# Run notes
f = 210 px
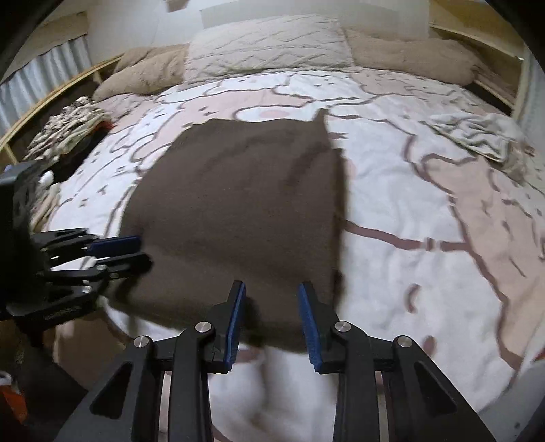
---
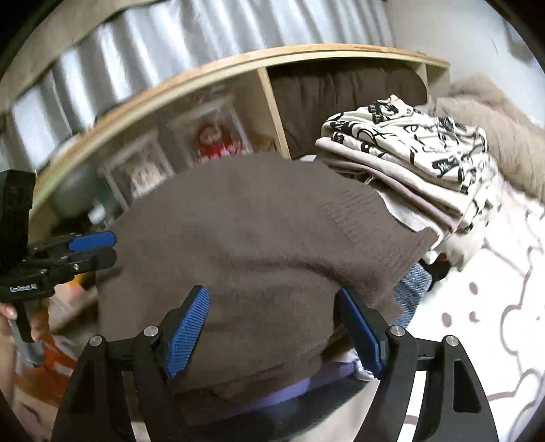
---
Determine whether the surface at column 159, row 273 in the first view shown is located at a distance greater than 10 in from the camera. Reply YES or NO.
NO
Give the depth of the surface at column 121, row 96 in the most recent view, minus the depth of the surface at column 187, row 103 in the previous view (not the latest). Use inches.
-6.9
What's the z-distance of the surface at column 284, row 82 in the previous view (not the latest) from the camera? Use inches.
18.5
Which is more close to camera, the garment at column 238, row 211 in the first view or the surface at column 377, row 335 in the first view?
surface at column 377, row 335 in the first view
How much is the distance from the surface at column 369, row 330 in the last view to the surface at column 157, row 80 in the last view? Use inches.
22.7
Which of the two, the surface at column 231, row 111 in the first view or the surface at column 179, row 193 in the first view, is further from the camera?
surface at column 231, row 111 in the first view
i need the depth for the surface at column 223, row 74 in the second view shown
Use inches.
9.8
